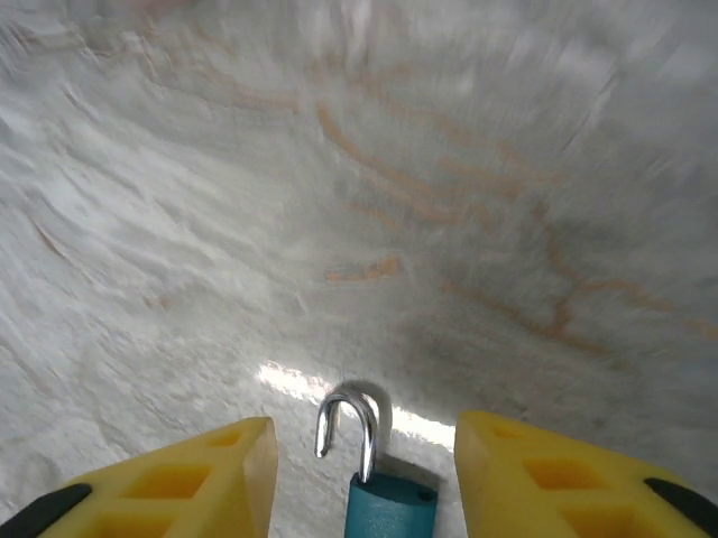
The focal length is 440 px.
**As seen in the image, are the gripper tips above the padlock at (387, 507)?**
Yes.

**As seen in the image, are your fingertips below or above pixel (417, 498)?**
The fingertips appear above pixel (417, 498) in the image.

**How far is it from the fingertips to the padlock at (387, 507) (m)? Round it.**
My estimate: 0.04 m.

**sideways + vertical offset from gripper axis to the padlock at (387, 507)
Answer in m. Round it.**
Move 0.01 m right and 0.04 m down.

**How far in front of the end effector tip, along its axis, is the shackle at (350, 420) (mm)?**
30 mm or so.

